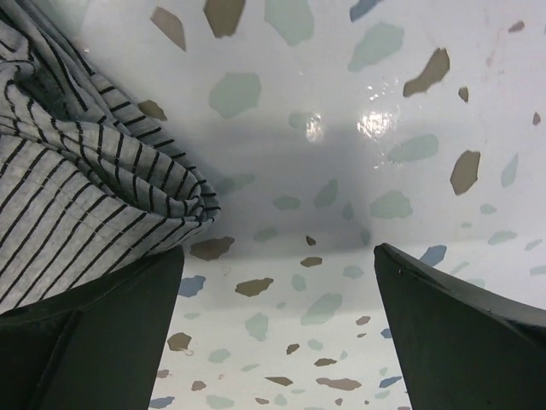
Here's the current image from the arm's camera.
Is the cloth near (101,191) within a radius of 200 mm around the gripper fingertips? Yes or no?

Yes

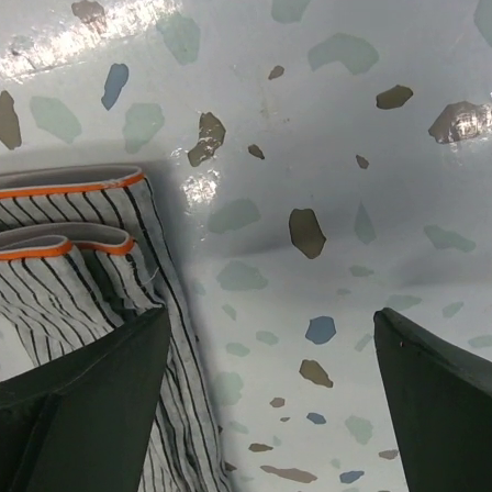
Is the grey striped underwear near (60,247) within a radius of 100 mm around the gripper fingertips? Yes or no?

Yes

